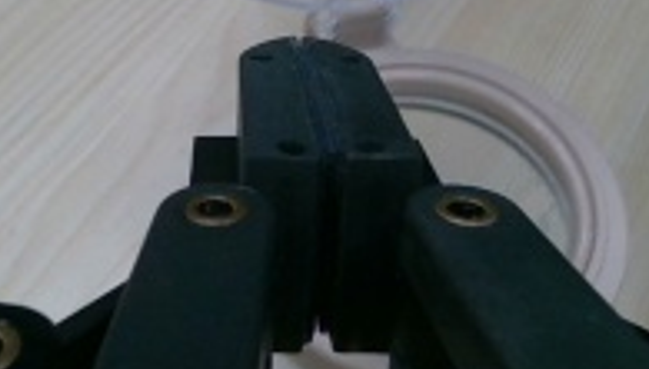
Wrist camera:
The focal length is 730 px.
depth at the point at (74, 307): 23.4 centimeters.
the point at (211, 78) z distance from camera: 28.5 centimeters.
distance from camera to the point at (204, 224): 7.4 centimeters.
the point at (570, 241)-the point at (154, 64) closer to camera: The point at (570, 241).
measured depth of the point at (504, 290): 6.6 centimeters.
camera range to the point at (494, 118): 16.9 centimeters.
